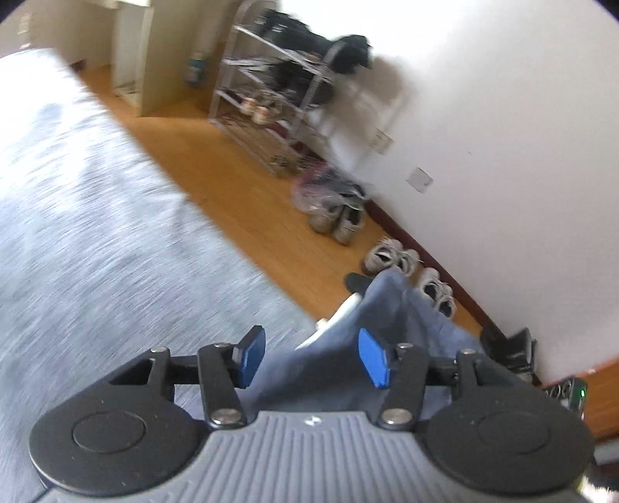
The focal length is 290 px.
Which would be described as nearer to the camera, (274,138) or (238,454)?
(238,454)

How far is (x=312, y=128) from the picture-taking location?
1.173 m

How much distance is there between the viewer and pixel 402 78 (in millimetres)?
837

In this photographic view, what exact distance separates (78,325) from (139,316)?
71 mm

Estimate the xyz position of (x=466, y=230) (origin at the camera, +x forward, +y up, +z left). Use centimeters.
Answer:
(107.0, 15.2, -64.5)

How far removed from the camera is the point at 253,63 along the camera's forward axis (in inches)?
34.80

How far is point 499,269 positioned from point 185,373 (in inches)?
51.70

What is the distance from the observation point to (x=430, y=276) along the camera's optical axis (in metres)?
1.198

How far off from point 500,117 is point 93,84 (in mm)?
1918

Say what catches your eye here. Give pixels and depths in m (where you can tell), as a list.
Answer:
- chrome wire shoe rack (286, 101)
- garment (387, 309)
- grey bedcover (96, 240): 0.269 m
- white wall (503, 115): 0.719 m

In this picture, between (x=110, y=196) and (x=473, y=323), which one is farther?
(x=473, y=323)

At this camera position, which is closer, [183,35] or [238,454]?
[238,454]

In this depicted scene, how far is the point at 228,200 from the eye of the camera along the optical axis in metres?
1.008

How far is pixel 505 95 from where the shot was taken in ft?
2.202

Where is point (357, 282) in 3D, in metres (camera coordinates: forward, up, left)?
(1.046, -0.056, -0.171)

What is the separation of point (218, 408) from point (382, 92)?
44.51 inches

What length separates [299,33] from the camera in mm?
731

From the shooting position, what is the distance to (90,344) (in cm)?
21.5
